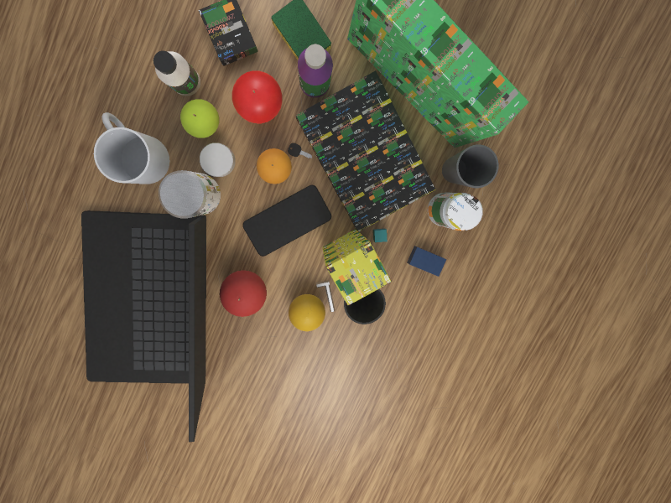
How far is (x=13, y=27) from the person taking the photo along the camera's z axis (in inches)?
28.46

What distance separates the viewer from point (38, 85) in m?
0.737

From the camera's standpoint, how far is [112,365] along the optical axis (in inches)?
31.41

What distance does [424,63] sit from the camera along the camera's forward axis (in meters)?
0.597

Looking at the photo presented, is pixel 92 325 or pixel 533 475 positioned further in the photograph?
pixel 533 475

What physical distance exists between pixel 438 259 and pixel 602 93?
1.397ft

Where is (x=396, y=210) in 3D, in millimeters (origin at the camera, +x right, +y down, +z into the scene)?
(107, -72, 765)

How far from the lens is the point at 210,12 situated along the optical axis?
710mm

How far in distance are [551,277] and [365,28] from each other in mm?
563

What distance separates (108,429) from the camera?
0.826 meters

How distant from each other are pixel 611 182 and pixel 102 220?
93.3cm

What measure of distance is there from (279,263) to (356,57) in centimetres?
39.1

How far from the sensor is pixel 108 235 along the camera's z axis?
2.512 ft

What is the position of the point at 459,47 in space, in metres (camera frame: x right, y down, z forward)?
(0.166, -0.275, 0.582)

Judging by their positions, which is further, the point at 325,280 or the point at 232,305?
the point at 325,280

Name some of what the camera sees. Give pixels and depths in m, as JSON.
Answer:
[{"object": "box", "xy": [355, 267], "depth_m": 0.591}, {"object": "phone", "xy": [287, 220], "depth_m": 0.782}, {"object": "ball", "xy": [306, 313], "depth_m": 0.748}, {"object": "bottle", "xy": [176, 73], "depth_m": 0.657}]

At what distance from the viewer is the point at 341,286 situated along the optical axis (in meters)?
0.594

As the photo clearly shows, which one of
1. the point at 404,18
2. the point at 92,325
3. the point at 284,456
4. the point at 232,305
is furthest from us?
the point at 284,456
